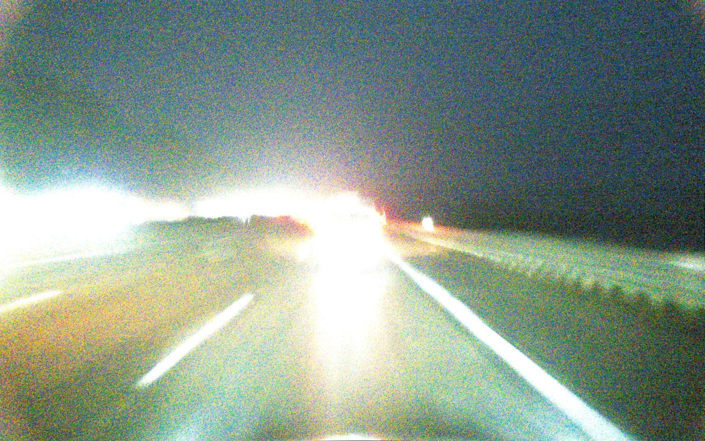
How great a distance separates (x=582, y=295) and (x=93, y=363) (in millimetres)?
10215

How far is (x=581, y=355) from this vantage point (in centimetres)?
706

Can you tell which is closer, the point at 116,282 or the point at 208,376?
the point at 208,376

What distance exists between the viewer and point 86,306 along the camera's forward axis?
9966mm

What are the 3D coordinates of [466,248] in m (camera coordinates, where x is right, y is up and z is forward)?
(4.97, -1.39, 27.32)

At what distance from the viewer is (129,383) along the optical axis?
5.54 meters

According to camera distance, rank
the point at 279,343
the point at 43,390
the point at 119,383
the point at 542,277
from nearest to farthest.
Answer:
the point at 43,390 < the point at 119,383 < the point at 279,343 < the point at 542,277

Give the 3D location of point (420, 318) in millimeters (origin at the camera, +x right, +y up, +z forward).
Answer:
(975, -1511, 9267)

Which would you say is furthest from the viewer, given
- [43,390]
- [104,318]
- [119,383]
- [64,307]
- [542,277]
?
[542,277]

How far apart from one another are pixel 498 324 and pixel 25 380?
604 centimetres

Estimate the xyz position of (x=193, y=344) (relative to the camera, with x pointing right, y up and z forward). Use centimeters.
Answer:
(-197, -146, 712)

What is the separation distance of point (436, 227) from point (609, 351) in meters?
31.3

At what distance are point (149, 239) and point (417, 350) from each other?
91.9ft

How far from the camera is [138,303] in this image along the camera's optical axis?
1048 centimetres

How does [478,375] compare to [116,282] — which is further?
[116,282]

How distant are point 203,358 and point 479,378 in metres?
2.98

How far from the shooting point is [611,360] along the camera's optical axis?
6.72m

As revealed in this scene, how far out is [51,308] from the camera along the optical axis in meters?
9.68

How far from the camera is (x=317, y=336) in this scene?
26.0 feet

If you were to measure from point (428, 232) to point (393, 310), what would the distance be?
1127 inches

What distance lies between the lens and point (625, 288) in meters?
12.0

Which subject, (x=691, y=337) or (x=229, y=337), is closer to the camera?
(x=229, y=337)

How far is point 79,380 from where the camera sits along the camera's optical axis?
5.64 meters
